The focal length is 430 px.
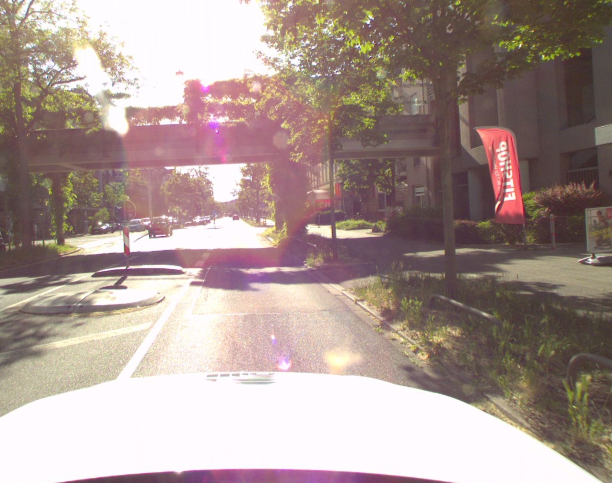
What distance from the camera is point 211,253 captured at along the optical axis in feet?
55.5

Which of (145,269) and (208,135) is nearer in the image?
(145,269)

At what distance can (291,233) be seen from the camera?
21.8 m

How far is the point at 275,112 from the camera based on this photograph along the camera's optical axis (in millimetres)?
11651

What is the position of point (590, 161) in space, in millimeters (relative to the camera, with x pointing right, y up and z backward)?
(10238, 3013, -17662)

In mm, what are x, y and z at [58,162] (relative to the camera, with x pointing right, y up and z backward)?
(-13140, 4064, -20476)

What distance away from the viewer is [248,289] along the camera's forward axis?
28.1 ft

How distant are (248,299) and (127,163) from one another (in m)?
20.4

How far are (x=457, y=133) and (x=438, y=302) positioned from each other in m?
18.7

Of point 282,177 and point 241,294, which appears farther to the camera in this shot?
point 282,177

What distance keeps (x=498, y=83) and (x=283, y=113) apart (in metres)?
7.32

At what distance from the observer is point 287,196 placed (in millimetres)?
21536

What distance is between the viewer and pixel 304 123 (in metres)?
12.2

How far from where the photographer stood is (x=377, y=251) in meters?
14.3

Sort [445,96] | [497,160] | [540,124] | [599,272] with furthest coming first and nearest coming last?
[540,124] > [497,160] > [599,272] > [445,96]

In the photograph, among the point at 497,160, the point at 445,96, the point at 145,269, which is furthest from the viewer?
the point at 497,160

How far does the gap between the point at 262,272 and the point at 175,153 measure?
517 inches

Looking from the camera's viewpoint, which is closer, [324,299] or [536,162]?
[324,299]

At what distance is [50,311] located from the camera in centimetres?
628

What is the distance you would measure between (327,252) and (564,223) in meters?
6.57

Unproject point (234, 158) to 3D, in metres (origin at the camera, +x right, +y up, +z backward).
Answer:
(-4.54, 5.00, -25.49)

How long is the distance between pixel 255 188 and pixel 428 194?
27.5 meters

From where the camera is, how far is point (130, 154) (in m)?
21.0
